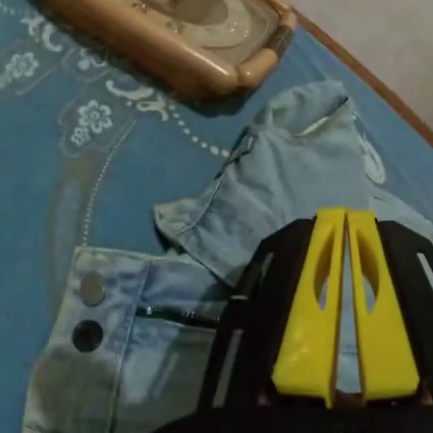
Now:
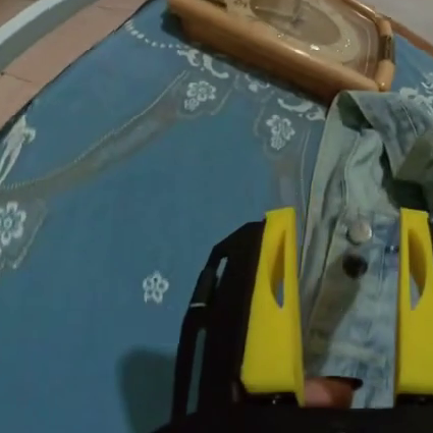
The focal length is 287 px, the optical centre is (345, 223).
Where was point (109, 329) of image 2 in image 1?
out of view
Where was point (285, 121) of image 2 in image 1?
[104, 109]
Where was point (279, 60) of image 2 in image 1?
[119, 31]
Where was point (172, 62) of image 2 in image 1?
[11, 30]
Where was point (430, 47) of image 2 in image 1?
[362, 69]
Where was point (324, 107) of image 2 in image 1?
[168, 97]
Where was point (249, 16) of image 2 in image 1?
out of view
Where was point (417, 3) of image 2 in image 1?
[356, 22]
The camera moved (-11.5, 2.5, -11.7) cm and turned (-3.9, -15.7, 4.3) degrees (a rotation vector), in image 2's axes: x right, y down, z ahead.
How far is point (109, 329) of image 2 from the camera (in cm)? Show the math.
In image 1: out of view, so can't triangulate
Depth by eye ≈ 19.6 cm
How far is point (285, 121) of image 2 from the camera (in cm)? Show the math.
In image 1: (104, 109)
Lens distortion: too large to triangulate
Depth by eye ≈ 41.3 cm
